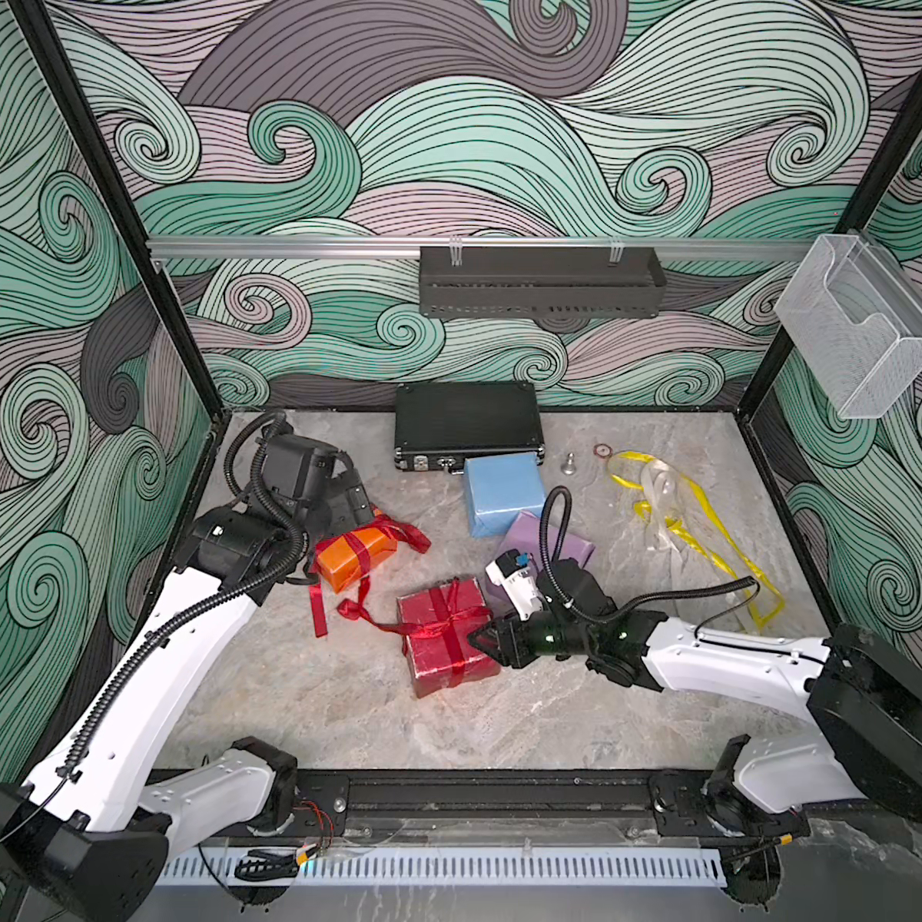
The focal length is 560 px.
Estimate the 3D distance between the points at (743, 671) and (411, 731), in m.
0.493
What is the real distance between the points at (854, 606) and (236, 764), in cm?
98.6
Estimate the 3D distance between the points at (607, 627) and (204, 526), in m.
0.462
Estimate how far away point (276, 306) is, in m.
1.087
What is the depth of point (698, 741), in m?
0.807
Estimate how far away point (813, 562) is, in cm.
105.1
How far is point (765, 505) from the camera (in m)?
1.080
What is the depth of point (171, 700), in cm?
42.3
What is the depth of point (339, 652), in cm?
89.0
